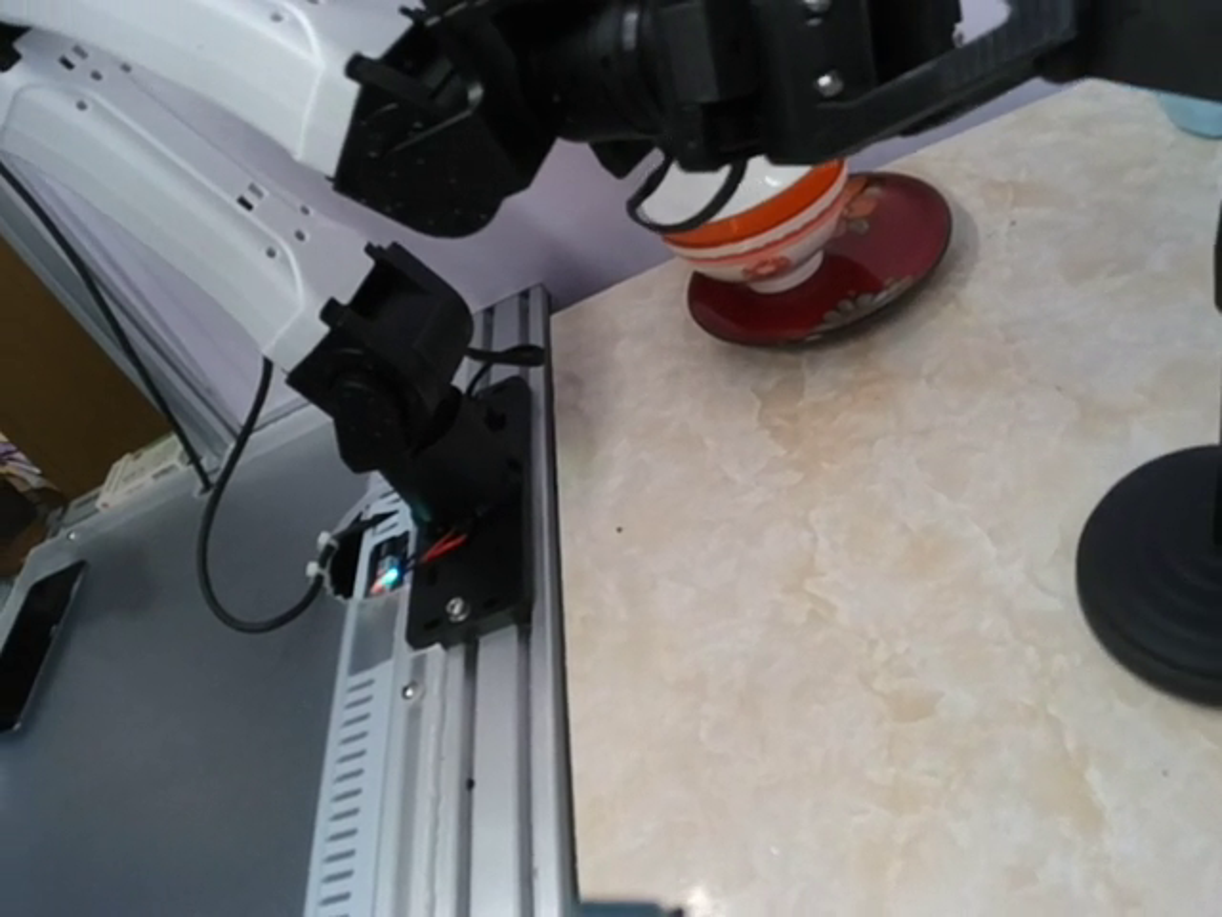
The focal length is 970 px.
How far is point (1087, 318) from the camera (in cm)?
43.9
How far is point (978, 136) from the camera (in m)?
0.590
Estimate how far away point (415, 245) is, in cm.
69.7
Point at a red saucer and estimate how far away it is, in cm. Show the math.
Pixel: (892, 237)
Endpoints: (719, 337), (943, 199)
Span in the image = sqrt((943 - 719)**2 + (337 - 199)**2) = 263 px
Real span ~ 15.1 cm
Distance from the camera = focal length * real span / span in the image = 970 * 15.1 / 263 = 55.7 cm
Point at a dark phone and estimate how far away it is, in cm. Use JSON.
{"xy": [31, 639], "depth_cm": 68.6}
